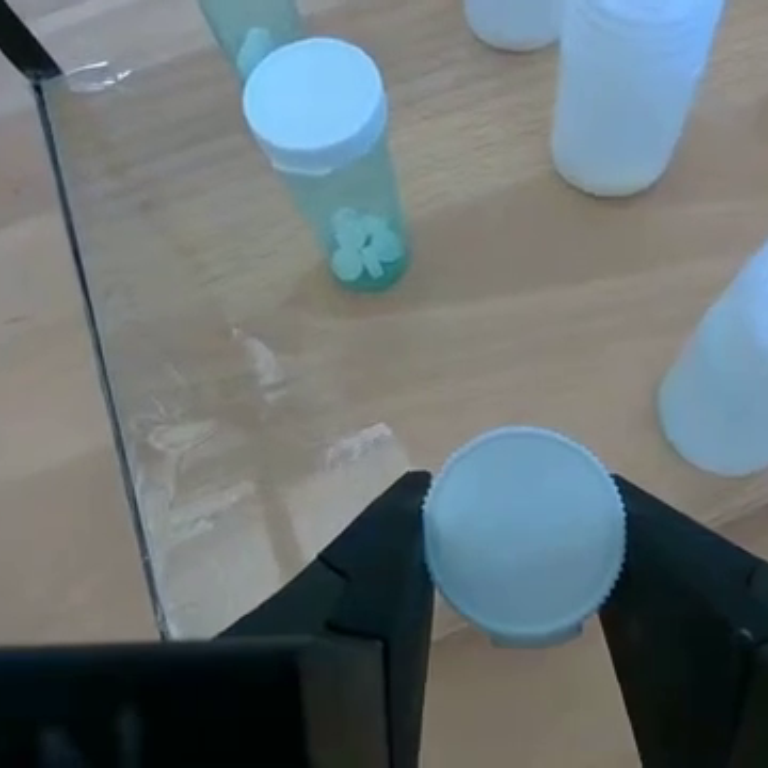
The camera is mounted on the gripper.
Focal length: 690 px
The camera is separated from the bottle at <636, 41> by fourteen centimetres.
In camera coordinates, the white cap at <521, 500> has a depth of nine centimetres.
